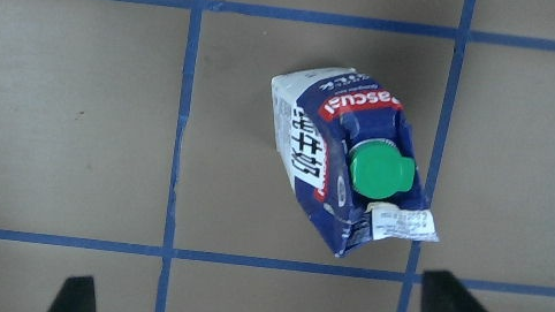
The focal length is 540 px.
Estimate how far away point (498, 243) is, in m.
0.514
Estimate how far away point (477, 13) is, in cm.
46.8
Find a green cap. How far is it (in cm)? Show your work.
Pixel: (382, 173)
Edges: (350, 169), (415, 169)
Apparent span = 415 − 350 = 65 px
True span ≈ 3.5 cm
Depth = focal length × true span ÷ apparent span = 540 × 3.5 ÷ 65 = 29.1 cm
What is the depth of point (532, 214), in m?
0.508
